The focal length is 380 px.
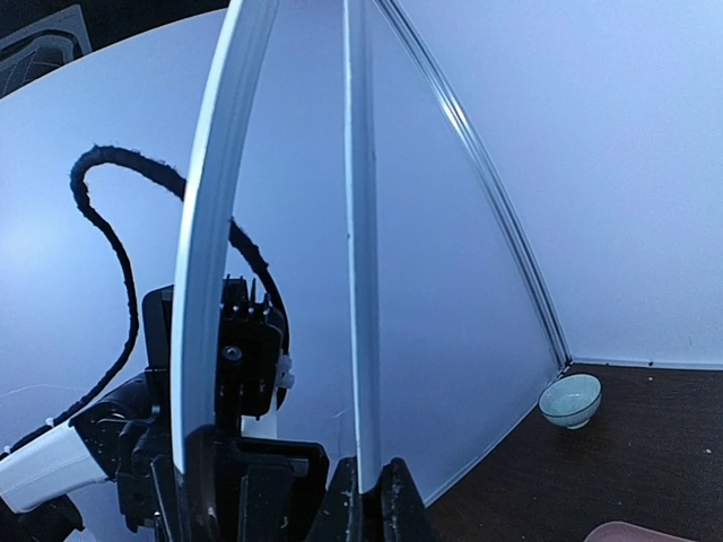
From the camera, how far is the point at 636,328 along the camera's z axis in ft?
1.937

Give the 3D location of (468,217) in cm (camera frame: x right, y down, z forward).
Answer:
(19.4, -9.8, 71.7)

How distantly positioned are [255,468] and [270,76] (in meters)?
0.609

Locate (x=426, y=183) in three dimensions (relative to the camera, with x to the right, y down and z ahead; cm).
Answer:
(10.8, -15.5, 68.5)

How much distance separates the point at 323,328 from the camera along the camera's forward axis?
577mm

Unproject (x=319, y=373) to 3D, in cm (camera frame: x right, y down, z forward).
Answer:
(-7.3, 15.9, 56.6)

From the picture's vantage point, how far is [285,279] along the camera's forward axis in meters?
0.560

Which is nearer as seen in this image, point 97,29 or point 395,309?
point 395,309

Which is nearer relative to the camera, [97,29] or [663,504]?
[663,504]

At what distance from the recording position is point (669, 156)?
42.4 centimetres

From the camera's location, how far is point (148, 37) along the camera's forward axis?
493 mm

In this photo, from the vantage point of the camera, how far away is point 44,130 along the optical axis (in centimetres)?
41.7

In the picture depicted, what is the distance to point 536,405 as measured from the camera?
2.182 ft

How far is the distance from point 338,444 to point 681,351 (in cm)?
62.6

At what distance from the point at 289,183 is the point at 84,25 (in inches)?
85.85

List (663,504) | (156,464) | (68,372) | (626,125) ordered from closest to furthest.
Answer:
(156,464)
(663,504)
(68,372)
(626,125)

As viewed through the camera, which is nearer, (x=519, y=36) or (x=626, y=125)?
(x=626, y=125)

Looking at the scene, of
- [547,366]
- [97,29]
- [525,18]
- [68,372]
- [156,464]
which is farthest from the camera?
[97,29]

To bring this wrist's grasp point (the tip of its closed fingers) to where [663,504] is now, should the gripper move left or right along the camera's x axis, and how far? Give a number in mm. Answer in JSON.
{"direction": "right", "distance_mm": 360}

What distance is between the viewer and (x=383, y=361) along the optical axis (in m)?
0.610

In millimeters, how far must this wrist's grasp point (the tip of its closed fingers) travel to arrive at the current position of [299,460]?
88

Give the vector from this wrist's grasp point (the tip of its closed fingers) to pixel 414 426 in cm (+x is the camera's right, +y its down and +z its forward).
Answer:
(7.9, 21.7, 52.6)

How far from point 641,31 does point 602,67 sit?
0.089 metres

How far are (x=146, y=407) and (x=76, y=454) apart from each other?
82mm

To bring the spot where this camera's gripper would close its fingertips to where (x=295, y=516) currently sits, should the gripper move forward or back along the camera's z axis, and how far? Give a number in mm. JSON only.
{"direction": "forward", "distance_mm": 58}

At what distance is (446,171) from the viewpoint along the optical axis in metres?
0.708

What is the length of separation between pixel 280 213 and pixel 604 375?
658 mm
